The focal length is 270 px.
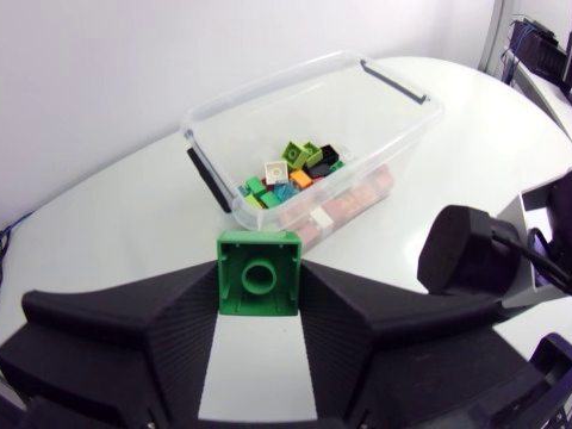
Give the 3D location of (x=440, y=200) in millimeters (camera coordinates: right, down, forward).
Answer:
(266, -19, 410)

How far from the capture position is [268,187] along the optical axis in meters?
0.40

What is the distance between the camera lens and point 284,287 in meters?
0.10

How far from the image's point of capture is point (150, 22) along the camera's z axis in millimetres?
340

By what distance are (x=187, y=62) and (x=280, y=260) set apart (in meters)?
0.50

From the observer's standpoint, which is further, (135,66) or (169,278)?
(135,66)

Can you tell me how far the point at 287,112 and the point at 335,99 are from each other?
0.09 m

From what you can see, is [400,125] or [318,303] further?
[400,125]

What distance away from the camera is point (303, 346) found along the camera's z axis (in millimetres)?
308

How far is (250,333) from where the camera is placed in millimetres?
320

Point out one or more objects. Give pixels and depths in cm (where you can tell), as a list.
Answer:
- green duplo brick [260,273]: 10.5 cm
- clear plastic container [400,113]

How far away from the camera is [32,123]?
1.063 feet

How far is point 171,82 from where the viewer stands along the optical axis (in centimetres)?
45.7

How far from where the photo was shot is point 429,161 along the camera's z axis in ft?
1.50

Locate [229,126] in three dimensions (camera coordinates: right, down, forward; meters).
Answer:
(-0.071, -0.112, 0.327)

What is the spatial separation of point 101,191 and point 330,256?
460 mm

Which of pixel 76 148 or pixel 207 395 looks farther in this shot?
pixel 76 148

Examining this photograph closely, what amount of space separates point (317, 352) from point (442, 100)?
709 millimetres
